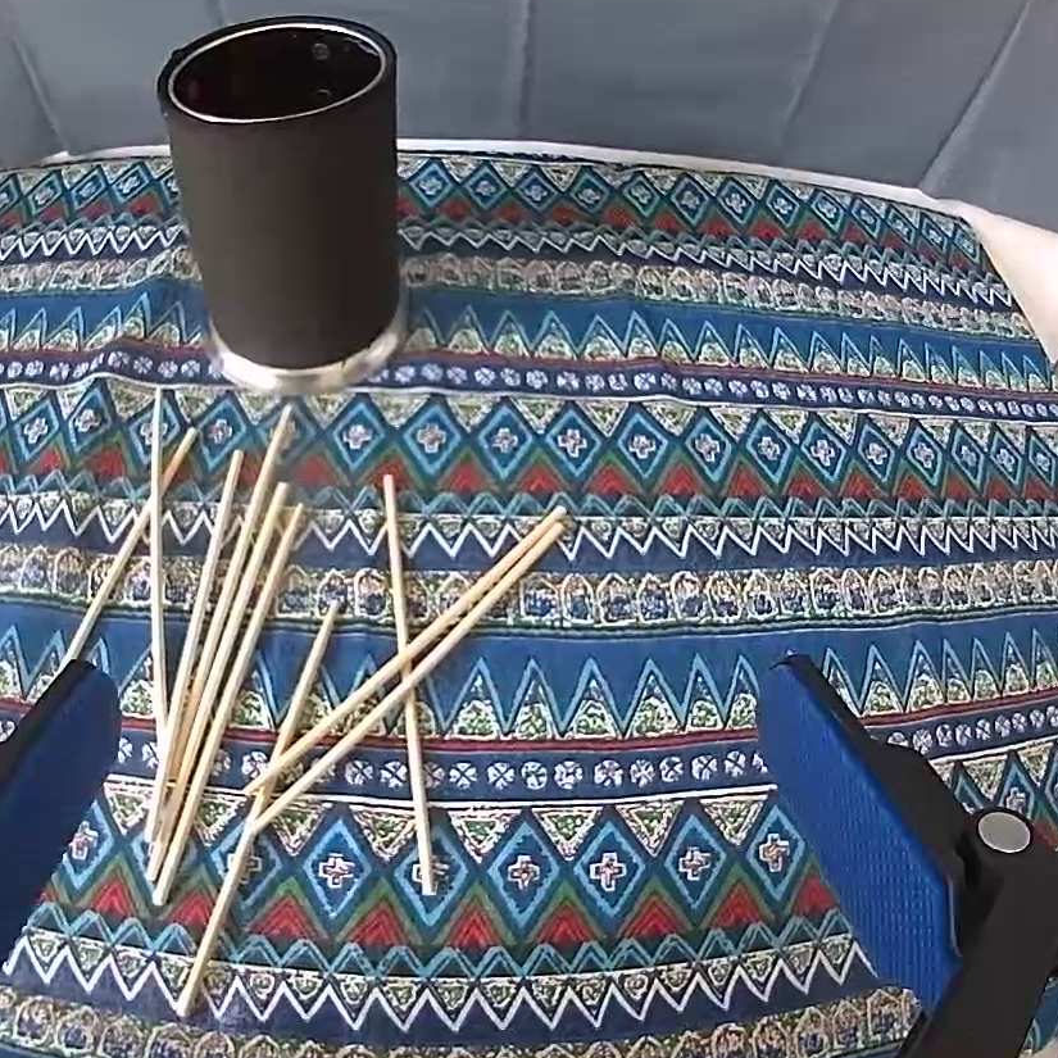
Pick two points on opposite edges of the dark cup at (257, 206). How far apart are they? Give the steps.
Real size: about 10.1 cm
Edge pixels: (182, 209), (395, 201)
Apparent size = sqrt((395 - 182)^2 + (209 - 201)^2) = 213 px
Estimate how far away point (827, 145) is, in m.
0.519
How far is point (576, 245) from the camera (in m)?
0.495
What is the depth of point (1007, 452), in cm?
41.2
